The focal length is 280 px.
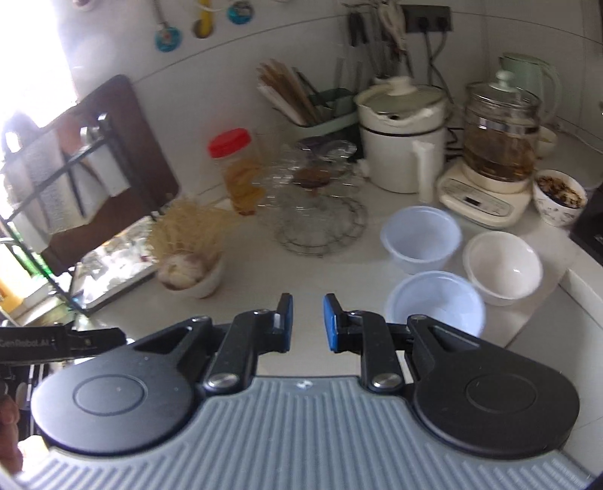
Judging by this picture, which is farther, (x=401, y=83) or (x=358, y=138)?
(x=358, y=138)

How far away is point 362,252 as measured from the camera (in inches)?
17.66

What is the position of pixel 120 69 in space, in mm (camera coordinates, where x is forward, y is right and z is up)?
(402, -376, 329)

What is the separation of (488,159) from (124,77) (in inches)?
27.75

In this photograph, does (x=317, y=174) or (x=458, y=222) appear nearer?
(x=317, y=174)

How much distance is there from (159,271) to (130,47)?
0.449 metres

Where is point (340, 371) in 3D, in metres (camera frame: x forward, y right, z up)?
(0.312, 0.043, -0.173)

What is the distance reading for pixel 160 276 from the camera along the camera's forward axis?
38.8 centimetres

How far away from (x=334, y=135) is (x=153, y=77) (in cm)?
40.9

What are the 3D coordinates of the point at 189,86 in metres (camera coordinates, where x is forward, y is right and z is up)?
(0.489, -0.242, 0.303)

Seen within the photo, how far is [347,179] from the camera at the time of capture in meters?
0.454

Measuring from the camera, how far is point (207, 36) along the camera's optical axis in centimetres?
44.3

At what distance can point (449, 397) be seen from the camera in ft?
0.149

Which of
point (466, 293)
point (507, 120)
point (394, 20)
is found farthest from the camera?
point (394, 20)

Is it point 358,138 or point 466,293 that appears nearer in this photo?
point 466,293

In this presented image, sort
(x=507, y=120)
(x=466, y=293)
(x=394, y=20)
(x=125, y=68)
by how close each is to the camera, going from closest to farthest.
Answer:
1. (x=466, y=293)
2. (x=507, y=120)
3. (x=125, y=68)
4. (x=394, y=20)

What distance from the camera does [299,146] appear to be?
0.490 metres

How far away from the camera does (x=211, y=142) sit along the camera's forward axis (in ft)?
1.778

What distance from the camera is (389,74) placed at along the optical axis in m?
0.552

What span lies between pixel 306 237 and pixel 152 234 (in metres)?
0.272

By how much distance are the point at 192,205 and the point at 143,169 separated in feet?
0.487

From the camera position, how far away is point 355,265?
1.419 ft

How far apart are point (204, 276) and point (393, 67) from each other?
580 mm
